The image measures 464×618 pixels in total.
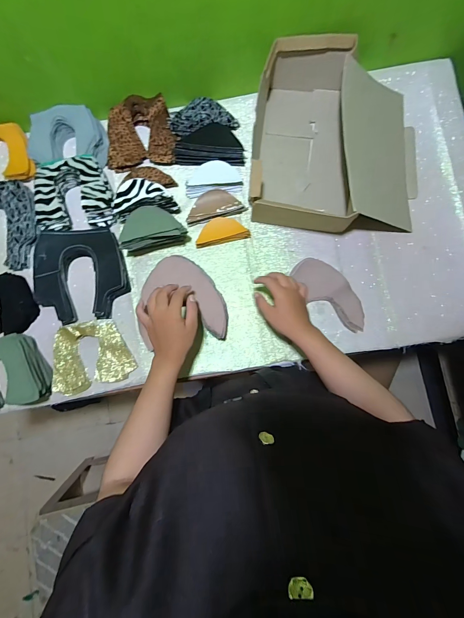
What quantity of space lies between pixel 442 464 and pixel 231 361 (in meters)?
0.40

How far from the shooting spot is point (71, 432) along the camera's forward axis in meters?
1.31

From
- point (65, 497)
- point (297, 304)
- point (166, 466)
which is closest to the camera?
point (166, 466)

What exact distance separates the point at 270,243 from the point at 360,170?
0.21 m

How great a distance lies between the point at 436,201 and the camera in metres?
0.61

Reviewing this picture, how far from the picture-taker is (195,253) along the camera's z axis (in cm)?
62.6

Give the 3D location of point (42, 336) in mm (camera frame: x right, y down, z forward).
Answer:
(-396, 57, 614)

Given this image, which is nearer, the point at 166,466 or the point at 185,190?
the point at 166,466

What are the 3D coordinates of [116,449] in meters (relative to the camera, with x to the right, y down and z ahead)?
(-0.162, 0.197, 0.410)

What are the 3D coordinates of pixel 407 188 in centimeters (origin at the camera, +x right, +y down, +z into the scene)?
(37.2, -25.6, 62.4)

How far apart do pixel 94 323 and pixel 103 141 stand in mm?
394

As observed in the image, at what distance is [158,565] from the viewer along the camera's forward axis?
192mm

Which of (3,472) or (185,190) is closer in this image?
(185,190)

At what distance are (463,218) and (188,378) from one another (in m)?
0.66

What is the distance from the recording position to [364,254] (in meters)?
0.62

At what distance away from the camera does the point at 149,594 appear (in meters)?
0.18

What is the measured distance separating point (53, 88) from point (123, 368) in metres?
0.58

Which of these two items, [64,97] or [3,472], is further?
[3,472]

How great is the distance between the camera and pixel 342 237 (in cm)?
62.3

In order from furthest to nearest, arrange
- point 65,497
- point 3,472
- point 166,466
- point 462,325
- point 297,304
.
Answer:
point 3,472 → point 65,497 → point 462,325 → point 297,304 → point 166,466

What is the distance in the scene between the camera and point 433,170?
0.61 m

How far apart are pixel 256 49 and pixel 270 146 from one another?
0.17 m

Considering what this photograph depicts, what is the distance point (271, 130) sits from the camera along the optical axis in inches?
25.56
